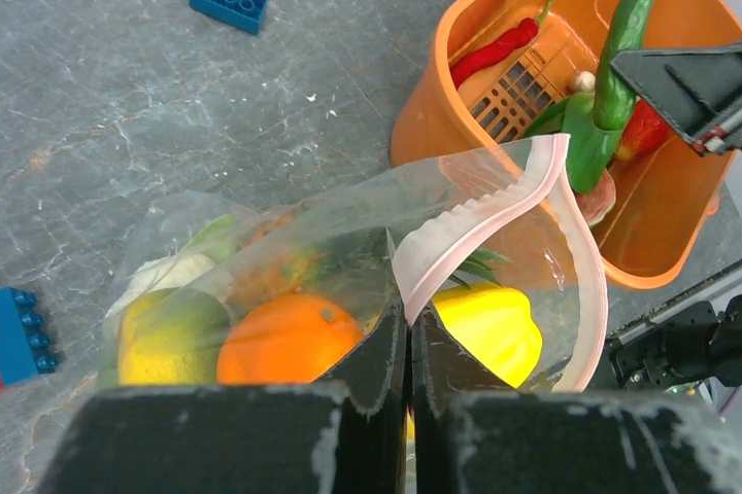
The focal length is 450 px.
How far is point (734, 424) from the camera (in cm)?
57.8
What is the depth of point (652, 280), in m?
0.334
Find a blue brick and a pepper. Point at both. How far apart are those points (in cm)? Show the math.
Blue brick: at (9, 319), depth ≈ 29.3 cm
Pepper: at (513, 40), depth ≈ 51.8 cm
Gap across the image ≈ 48.2 cm
Depth gap = 51.8 − 29.3 = 22.5 cm
Straight-line distance = √(gap across the image² + depth gap²) = √(48.2² + 22.5²) = 53.2 cm
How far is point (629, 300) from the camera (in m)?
0.558
